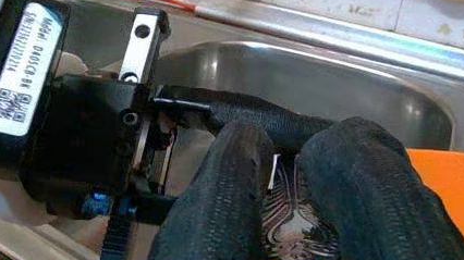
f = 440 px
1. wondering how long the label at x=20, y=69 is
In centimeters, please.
Approx. 3.1 cm
